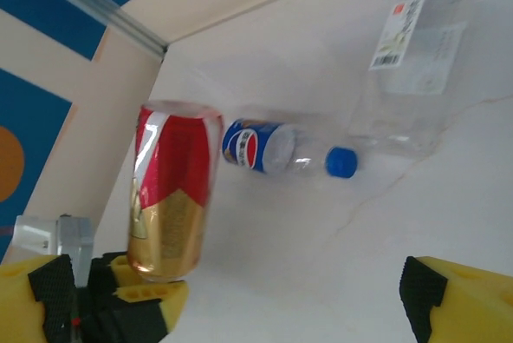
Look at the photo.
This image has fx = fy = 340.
If this photo were turned upside down, would the blue-labelled bottle located at (281, 149) show up to the right or left of the red-and-gold plastic bottle located at (171, 190)? -> left
Suppose you list the objects from nearest to farthest relative to the camera. Is the blue-labelled bottle located at (281, 149) listed later than the red-and-gold plastic bottle located at (171, 190)? -> yes
Is the list [the blue-labelled bottle located at (281, 149), the red-and-gold plastic bottle located at (171, 190)] already sorted by image x from smallest to largest, with x growing rightward? -> no
Adding atmospheric haze in post, where far objects fade toward gray, which of the blue-labelled bottle located at (281, 149) or the red-and-gold plastic bottle located at (171, 190) would fade more toward gray? -> the blue-labelled bottle
